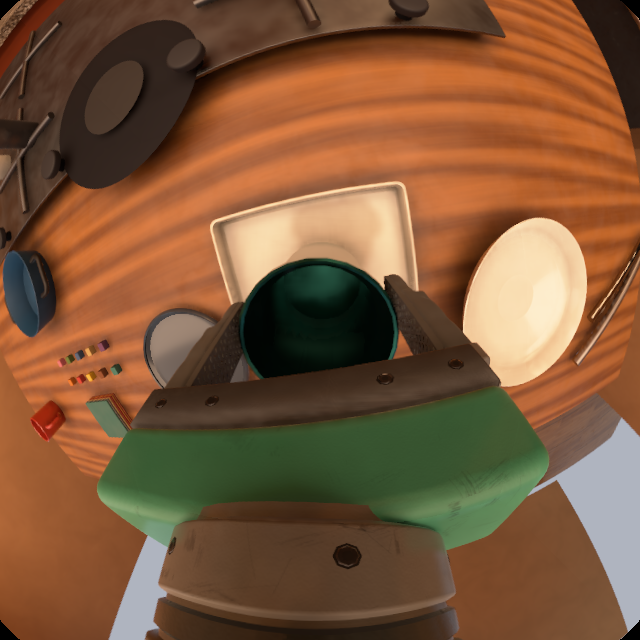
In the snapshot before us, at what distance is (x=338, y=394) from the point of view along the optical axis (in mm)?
66

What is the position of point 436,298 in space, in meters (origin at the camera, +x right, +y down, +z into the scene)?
(0.153, -0.028, 0.323)

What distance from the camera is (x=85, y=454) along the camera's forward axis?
541 millimetres

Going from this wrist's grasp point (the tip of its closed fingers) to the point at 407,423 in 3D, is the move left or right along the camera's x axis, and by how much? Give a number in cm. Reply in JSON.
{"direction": "right", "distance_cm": 2.2}

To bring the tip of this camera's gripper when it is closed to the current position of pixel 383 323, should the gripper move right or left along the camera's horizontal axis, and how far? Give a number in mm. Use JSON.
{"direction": "right", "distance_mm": 46}

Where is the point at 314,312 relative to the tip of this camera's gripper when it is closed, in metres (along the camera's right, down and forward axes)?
(-0.003, 0.003, 0.113)

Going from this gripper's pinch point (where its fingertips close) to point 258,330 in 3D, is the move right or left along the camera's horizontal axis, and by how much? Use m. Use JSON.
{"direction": "left", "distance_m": 0.039}

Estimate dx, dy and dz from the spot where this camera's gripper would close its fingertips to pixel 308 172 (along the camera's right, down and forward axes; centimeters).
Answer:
(-1.0, -15.7, 8.4)

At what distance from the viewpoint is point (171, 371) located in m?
0.374

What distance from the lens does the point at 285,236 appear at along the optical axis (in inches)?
11.63

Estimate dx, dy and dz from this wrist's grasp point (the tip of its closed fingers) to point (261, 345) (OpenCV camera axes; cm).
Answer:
(-3.8, 2.9, -0.3)

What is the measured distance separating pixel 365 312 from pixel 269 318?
86 mm

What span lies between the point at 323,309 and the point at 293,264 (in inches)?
6.20

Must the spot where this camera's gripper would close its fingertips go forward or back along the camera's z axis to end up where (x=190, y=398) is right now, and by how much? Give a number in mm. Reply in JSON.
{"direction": "back", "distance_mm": 111}

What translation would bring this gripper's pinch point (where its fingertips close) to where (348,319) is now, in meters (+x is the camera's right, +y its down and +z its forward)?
(0.033, 0.011, 0.087)

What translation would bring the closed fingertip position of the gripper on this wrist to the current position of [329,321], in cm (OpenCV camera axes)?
(1.4, 1.3, 10.8)

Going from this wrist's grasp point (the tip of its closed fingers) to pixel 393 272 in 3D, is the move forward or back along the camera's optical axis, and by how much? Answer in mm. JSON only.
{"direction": "forward", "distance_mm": 123}

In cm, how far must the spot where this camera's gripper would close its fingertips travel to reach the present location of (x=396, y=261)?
16.2

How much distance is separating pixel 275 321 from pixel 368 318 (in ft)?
0.261

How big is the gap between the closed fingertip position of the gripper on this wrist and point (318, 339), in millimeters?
75
